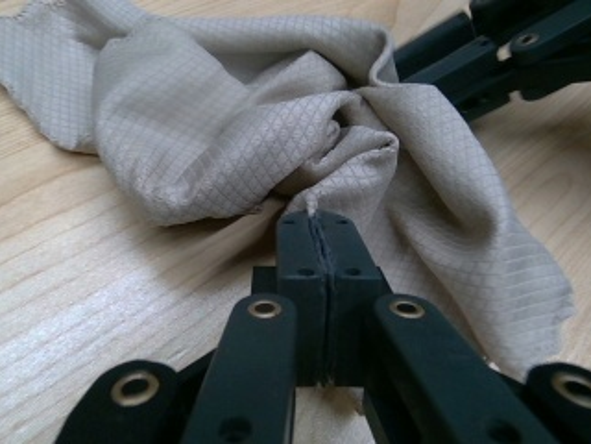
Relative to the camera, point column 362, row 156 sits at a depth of 103 millimetres.
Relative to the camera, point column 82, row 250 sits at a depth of 116 millimetres.
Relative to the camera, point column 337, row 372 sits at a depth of 78 millimetres.
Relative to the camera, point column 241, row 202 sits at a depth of 96 millimetres.
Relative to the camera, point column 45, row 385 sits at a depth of 96 millimetres.
